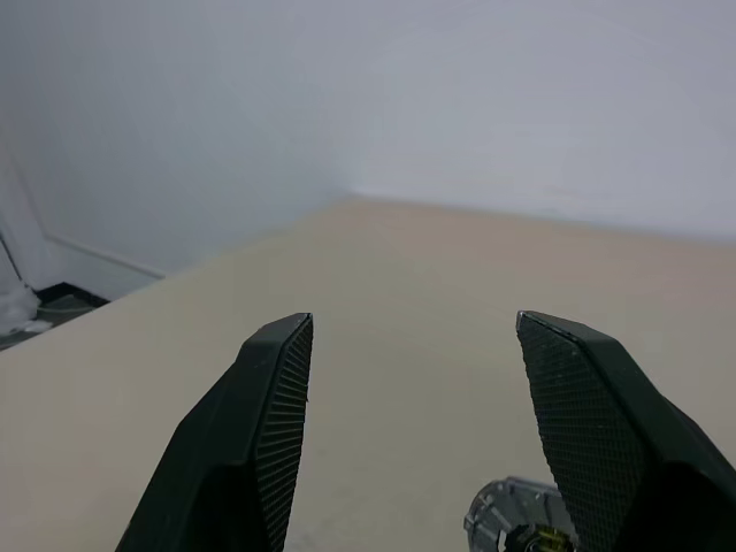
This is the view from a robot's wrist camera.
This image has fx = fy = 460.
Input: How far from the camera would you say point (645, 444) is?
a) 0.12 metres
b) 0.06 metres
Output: b
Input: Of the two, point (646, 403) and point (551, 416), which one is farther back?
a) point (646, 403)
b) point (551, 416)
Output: b
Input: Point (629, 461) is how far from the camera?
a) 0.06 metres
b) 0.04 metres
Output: a
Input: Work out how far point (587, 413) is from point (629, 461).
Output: 0.01 metres.
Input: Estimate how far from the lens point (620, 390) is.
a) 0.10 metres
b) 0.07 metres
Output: b
